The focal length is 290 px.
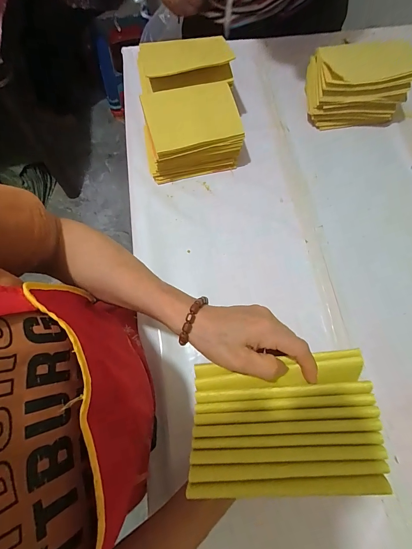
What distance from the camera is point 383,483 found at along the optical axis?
236 mm

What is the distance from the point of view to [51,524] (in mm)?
169

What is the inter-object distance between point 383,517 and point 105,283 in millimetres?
466

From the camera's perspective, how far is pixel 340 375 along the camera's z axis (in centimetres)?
27.5

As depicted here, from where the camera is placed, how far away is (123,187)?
1686 millimetres

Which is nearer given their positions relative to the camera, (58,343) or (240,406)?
(58,343)

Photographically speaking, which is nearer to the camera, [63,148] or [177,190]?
[177,190]

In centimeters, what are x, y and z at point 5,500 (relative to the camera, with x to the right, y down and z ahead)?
(-10.2, 11.5, 15.2)

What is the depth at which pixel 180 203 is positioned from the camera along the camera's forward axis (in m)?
0.536

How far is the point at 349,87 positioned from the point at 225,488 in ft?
2.120

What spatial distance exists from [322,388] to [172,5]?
2.949ft

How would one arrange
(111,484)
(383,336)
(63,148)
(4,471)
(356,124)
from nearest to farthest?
(4,471) < (111,484) < (383,336) < (356,124) < (63,148)

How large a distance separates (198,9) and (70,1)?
906 millimetres

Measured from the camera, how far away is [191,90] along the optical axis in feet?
1.657

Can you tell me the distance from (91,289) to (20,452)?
0.171 meters

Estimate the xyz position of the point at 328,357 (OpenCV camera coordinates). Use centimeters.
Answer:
(11.8, 7.9, 28.3)

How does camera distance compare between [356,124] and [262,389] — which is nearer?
[262,389]

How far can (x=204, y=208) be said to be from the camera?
1.744ft

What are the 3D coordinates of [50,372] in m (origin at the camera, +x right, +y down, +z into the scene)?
(-0.104, 0.065, 0.196)

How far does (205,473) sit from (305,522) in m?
0.242

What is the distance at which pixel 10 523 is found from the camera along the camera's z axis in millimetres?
150

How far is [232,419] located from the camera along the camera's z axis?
0.270m

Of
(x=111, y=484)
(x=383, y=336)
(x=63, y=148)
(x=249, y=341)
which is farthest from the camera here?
(x=63, y=148)
